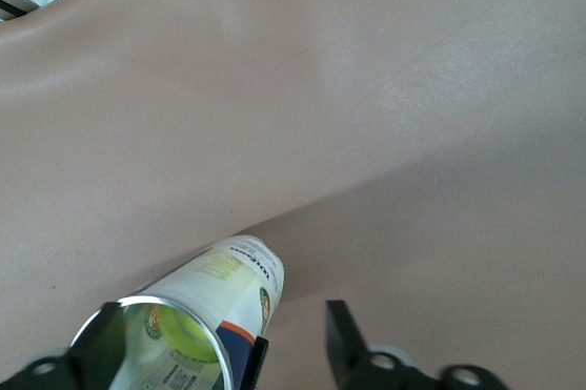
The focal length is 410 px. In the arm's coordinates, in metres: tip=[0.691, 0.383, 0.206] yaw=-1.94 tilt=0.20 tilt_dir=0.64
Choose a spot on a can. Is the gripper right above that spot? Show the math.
Can: pixel (224, 280)
Going straight down, the gripper lands at: (277, 228)
Error right in the image ≈ -0.014 m
Error up in the image ≈ -0.003 m
Image right, in the arm's axes = (cos(yaw), sin(yaw)) = (cos(-1.94), sin(-1.94)) = (-0.361, -0.933)
Image up, in the arm's axes = (-sin(yaw), cos(yaw)) = (0.933, -0.361)
Move = error right × image right + error up × image up = -0.014 × (-0.361, -0.933) + (-0.003) × (0.933, -0.361) = (0.002, 0.014) m
New position = tip + move = (0.691, 0.383) + (0.002, 0.014) = (0.693, 0.397) m
Length of the move = √(0.002² + 0.014²) = 0.014 m
Lined up (within 0.02 m)? 0.014 < 0.02, so yes
